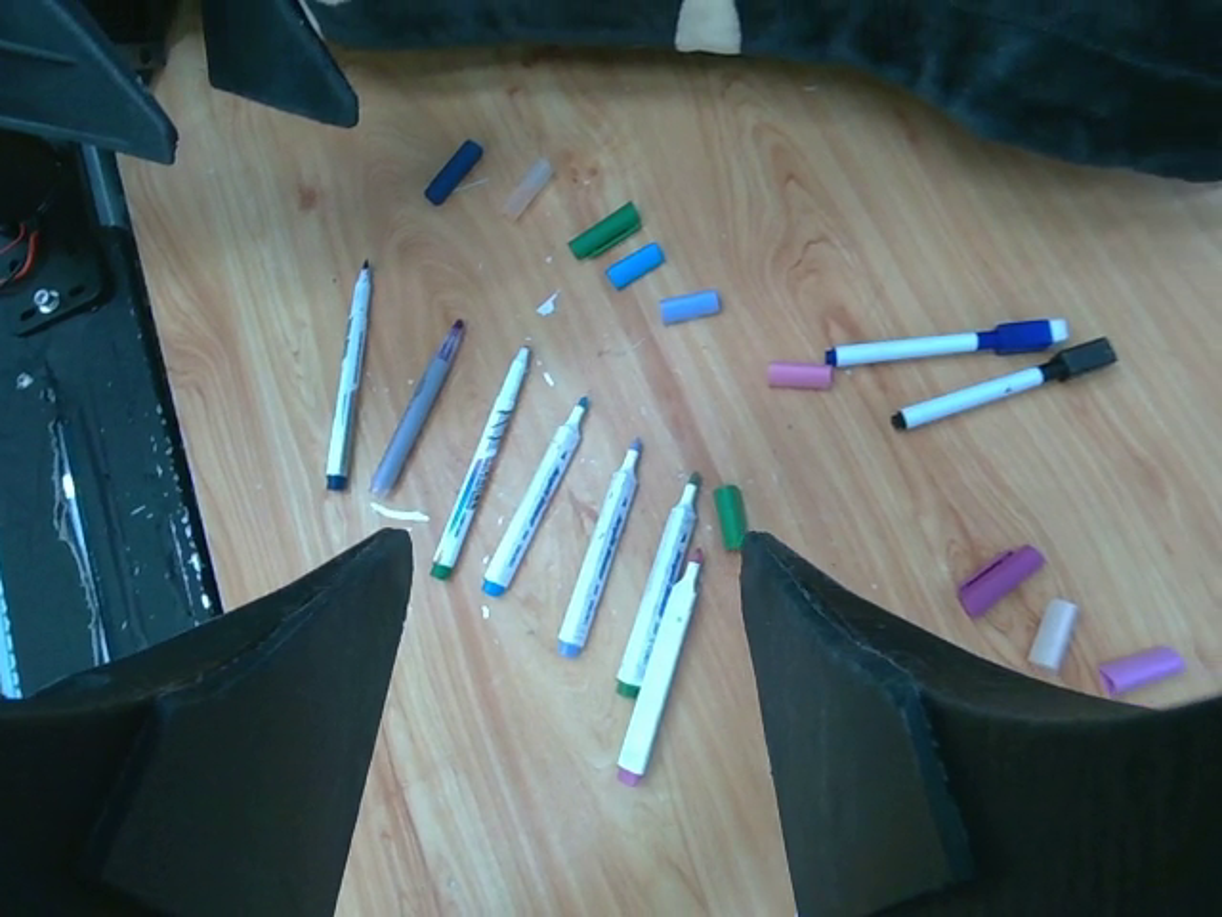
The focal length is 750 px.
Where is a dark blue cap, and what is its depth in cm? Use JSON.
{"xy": [453, 170], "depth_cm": 42.9}
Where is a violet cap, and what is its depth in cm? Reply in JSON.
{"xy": [1144, 669], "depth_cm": 31.4}
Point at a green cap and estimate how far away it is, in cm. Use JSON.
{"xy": [606, 230], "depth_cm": 40.3}
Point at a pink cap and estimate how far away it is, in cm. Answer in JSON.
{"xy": [800, 375], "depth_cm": 36.7}
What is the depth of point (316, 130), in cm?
46.4
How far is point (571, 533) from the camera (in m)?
0.378
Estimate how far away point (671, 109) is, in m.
0.425
